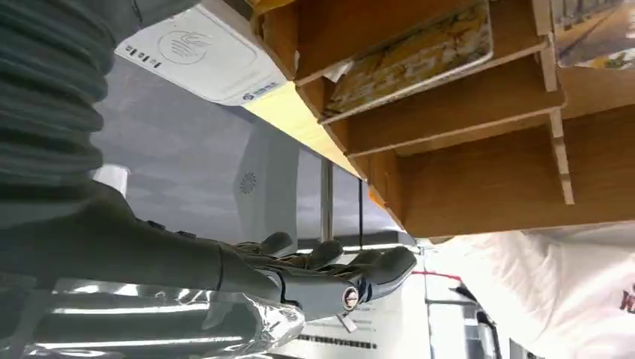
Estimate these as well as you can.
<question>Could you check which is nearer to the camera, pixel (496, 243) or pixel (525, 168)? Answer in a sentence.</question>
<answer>In this photo, of pixel (496, 243) and pixel (525, 168), the one closer to the camera is pixel (525, 168).</answer>
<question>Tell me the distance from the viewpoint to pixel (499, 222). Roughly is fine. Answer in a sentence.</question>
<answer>The estimated depth of pixel (499, 222) from the camera is 7 in.</answer>
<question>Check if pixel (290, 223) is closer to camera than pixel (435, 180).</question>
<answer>Nope</answer>
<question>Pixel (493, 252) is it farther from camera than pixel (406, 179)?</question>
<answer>Yep</answer>
